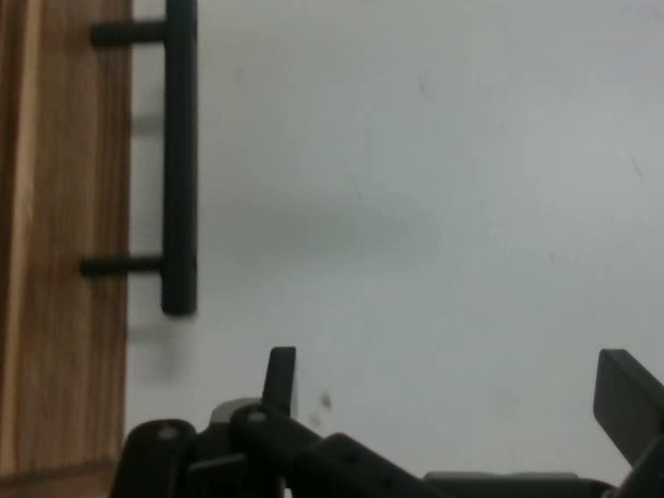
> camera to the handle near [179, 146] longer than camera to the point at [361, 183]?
Nope
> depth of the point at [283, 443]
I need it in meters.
0.119 meters
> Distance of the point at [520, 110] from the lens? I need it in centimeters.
40.5 centimeters
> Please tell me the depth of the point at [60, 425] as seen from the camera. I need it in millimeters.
303 millimeters
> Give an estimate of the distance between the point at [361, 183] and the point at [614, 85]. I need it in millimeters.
160 millimeters
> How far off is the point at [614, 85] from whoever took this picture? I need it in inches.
15.9 inches
